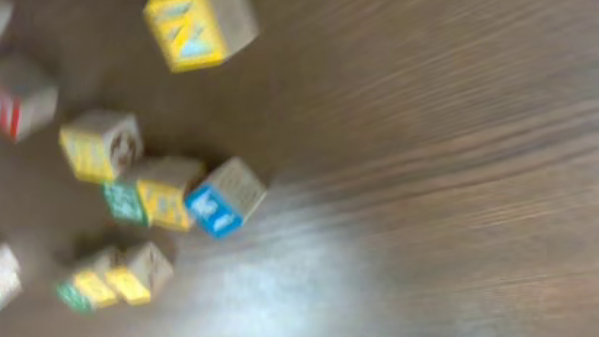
the yellow cube at 200,13 or the blue-faced cube at 222,202 nearer camera: the yellow cube
Euclidean distance the yellow cube at 200,13 to the blue-faced cube at 222,202: 4.1 inches
the blue-faced cube at 222,202 span across: 1.7 inches
